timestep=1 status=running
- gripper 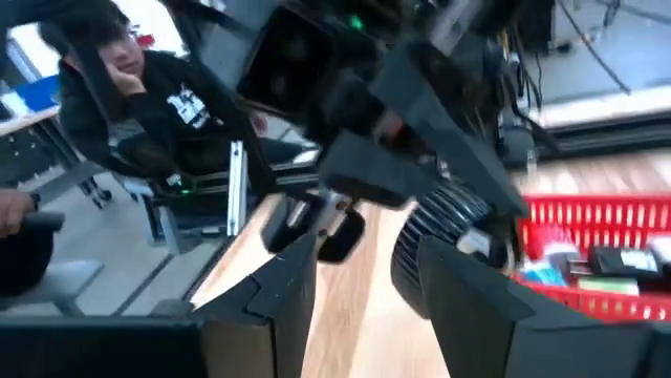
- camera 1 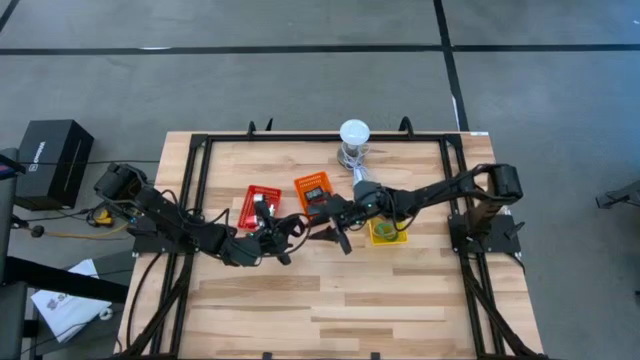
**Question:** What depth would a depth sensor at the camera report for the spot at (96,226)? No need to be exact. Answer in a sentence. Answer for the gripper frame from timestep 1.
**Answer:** The depth of the spot at (96,226) is 2.6 m.

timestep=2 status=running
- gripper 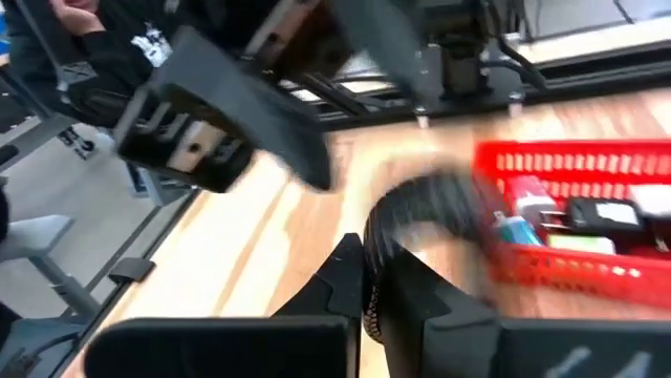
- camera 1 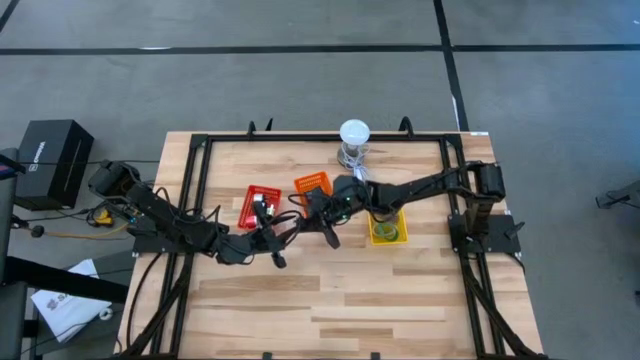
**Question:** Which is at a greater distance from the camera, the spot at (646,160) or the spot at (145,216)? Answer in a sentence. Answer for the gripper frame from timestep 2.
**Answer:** Ranking the spot at (646,160) and the spot at (145,216) by depth, the farther comes out as the spot at (145,216).

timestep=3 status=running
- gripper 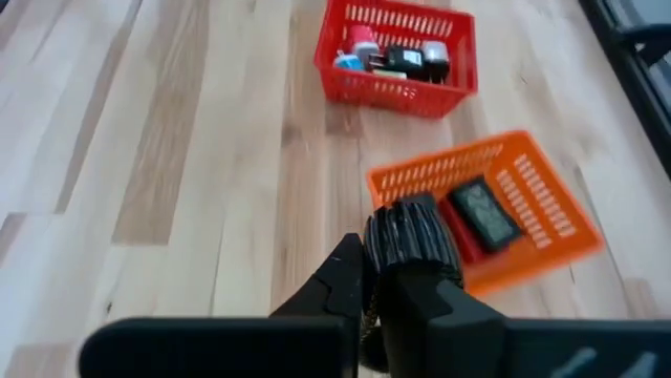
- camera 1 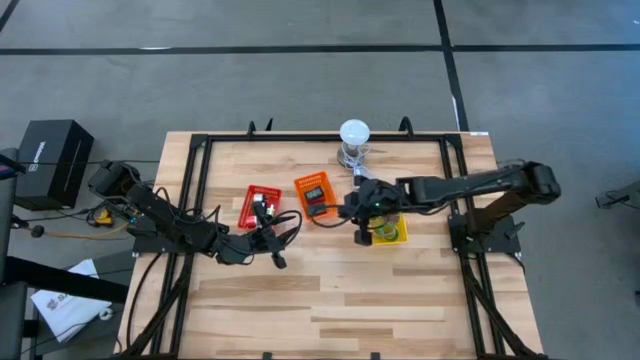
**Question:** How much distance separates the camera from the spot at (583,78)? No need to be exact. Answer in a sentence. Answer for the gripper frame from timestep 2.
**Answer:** From where the picture was taken, the spot at (583,78) is about 0.4 m away.

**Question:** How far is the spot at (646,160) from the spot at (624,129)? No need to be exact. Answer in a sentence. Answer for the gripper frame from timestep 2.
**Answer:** The segment joining the spot at (646,160) and the spot at (624,129) has a length of 0.1 m.

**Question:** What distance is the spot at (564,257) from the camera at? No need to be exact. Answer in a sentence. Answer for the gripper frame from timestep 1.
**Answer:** Measured from the camera, the spot at (564,257) is 0.3 m away.

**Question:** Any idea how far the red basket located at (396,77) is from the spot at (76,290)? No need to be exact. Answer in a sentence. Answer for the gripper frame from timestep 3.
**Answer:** The actual distance between the red basket located at (396,77) and the spot at (76,290) is close to 0.3 m.

